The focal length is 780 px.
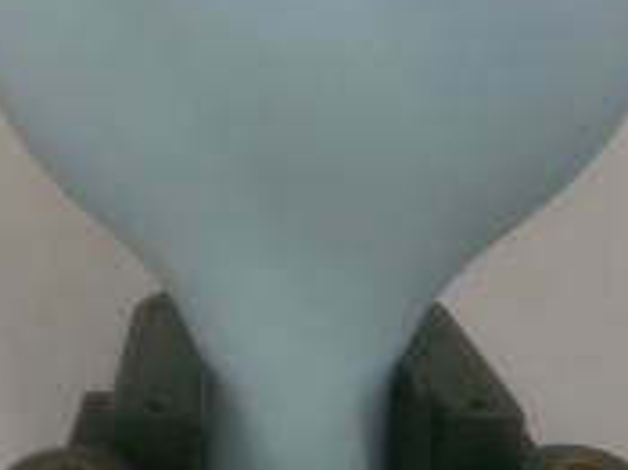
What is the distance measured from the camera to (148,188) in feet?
0.273

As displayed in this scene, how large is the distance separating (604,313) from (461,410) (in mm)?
110

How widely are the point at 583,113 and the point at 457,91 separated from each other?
0.62 inches

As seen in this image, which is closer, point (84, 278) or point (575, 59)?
point (575, 59)

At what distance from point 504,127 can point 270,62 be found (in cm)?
2.5

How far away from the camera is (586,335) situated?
0.565 feet

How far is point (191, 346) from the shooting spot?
0.088 meters

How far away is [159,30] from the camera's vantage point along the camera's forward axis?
0.078m

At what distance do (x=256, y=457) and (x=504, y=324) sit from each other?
98 mm

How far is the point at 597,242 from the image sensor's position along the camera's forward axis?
0.595ft

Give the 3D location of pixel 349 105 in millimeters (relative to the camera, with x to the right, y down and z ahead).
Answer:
(3, -13, 79)

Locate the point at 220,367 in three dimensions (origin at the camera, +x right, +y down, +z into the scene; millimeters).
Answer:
(-10, 15, 85)

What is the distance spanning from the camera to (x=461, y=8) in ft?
0.258

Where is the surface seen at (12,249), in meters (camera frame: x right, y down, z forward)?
(-0.064, 0.003, 0.158)

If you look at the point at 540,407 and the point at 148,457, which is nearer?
the point at 148,457

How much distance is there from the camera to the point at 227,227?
0.083 m

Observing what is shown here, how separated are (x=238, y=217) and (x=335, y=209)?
0.010m

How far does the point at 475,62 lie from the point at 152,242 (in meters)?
0.038

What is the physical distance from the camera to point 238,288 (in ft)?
0.275

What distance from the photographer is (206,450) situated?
8.1 cm

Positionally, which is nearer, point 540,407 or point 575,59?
point 575,59
